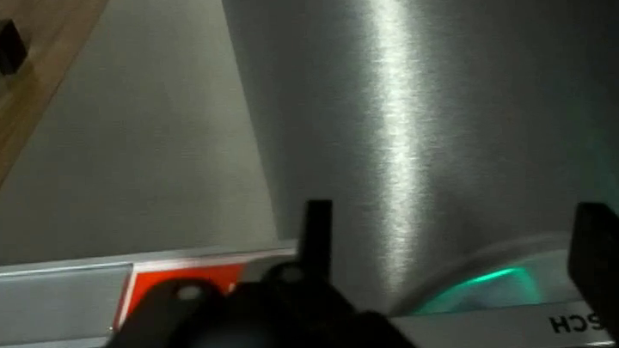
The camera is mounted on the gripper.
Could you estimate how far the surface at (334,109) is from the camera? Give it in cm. 39.7 centimetres
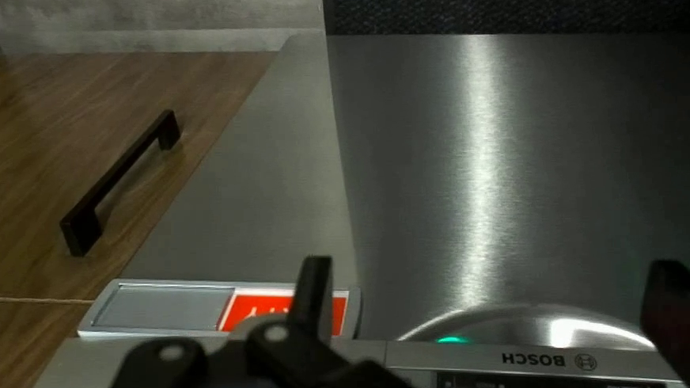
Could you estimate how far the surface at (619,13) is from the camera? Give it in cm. 90.0 centimetres
